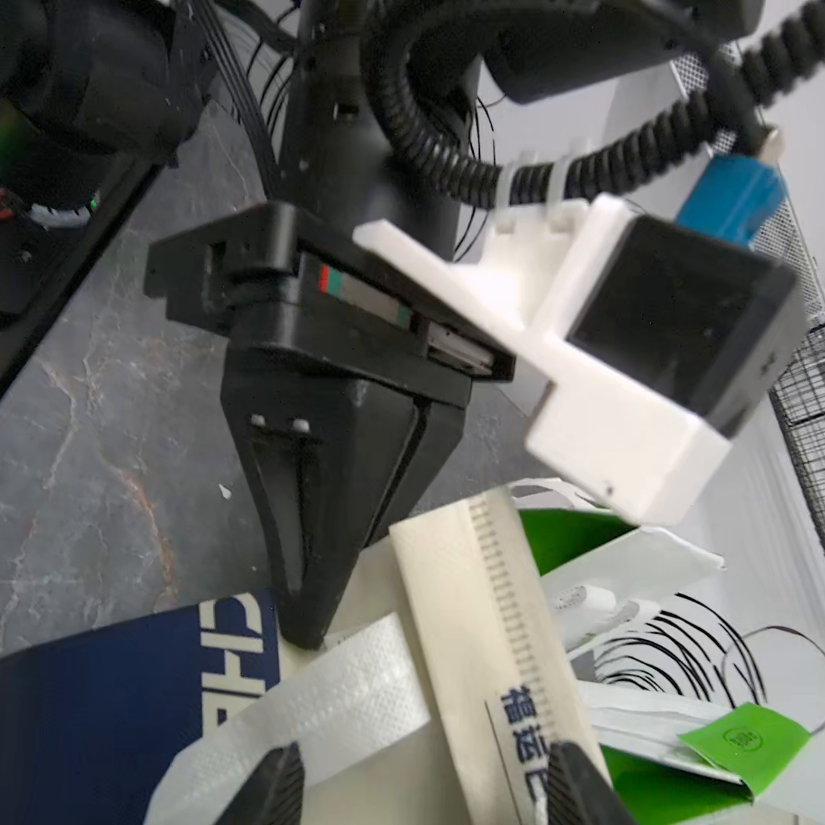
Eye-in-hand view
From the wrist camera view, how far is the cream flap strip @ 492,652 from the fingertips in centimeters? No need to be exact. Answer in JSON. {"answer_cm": 3}
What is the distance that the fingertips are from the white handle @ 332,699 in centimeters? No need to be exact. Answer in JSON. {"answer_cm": 4}
